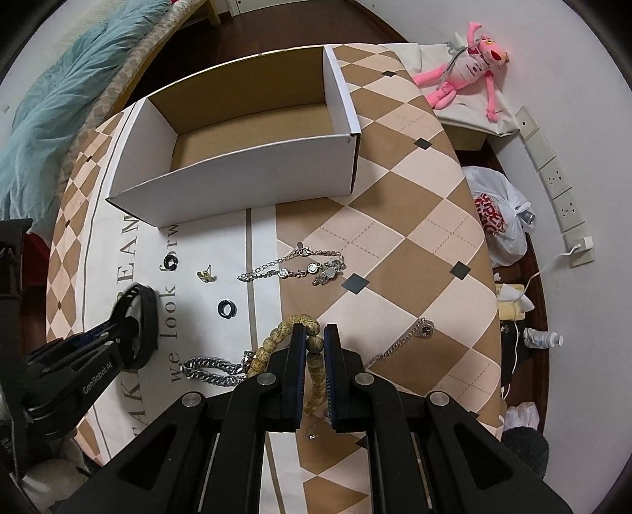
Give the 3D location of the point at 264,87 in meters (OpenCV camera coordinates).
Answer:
(-0.048, -0.172, 0.182)

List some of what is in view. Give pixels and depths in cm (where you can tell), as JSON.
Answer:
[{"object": "bed", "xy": [59, 103]}, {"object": "wooden bead bracelet", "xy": [276, 339]}, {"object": "plastic bag", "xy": [497, 209], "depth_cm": 43.0}, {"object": "thin silver necklace", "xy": [407, 339]}, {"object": "pink plush toy", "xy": [469, 67]}, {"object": "thick steel chain", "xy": [211, 372]}]

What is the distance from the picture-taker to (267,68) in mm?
160

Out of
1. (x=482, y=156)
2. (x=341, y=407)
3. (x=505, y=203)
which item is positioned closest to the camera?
(x=341, y=407)

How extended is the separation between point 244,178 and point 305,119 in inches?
4.23

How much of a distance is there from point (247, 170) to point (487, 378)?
235 mm

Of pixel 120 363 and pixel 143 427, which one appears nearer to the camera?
pixel 120 363

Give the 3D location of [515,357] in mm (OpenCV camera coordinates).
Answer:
(587, 258, 496)

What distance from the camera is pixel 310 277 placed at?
175mm

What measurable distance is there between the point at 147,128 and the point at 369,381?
25.8 centimetres

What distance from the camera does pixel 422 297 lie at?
6.49 inches

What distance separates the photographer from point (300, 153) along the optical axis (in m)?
0.13

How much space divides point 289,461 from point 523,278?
793 millimetres

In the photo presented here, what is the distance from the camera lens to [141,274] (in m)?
0.19

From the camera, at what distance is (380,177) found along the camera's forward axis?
18.6cm

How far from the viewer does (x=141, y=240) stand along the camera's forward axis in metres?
0.20

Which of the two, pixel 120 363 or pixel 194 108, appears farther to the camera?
pixel 194 108

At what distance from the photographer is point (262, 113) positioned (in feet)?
0.69
